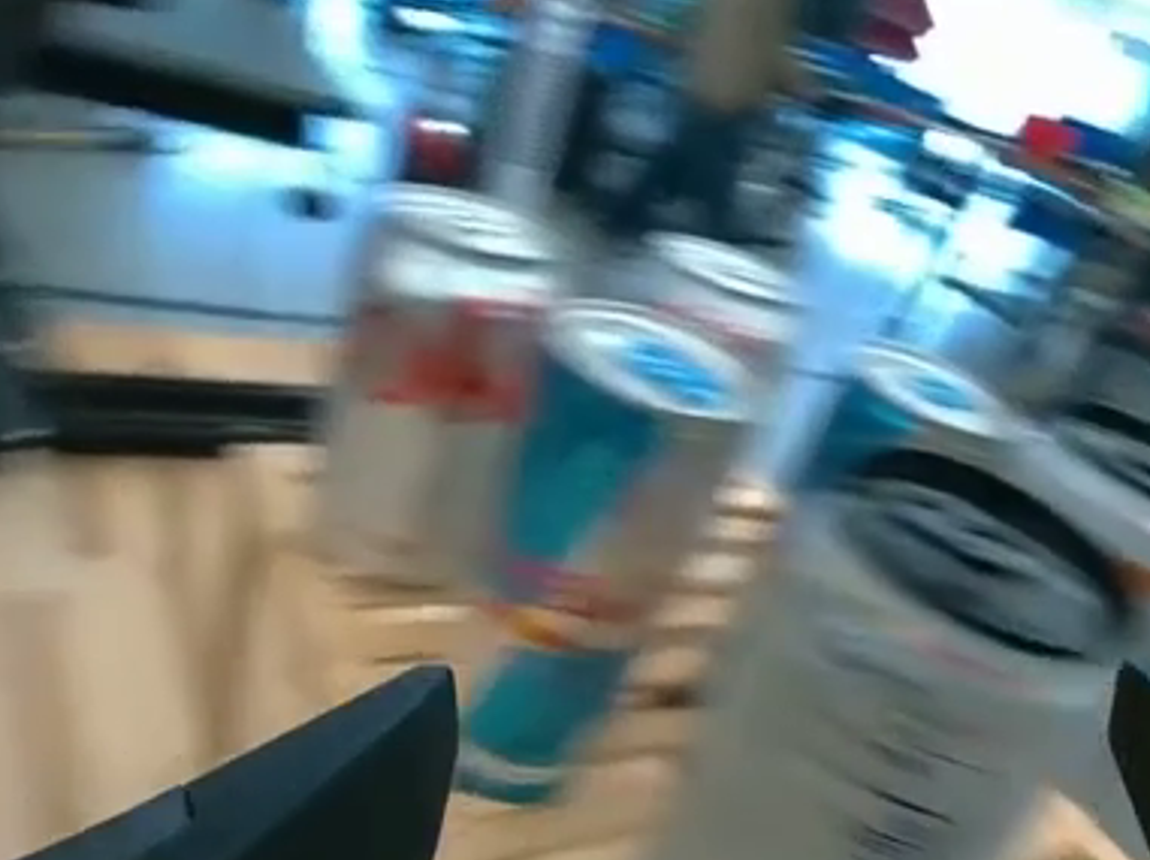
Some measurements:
**Question:** A point one quarter of the way from the silver can @ (460, 282) toward the blue can @ (641, 405) lies on which side of the silver can @ (460, 282), left or right?
**Answer:** right

**Question:** To tow the silver can @ (460, 282) over to the blue can @ (641, 405), which way should the robot drag it, right or left?
**Answer:** right

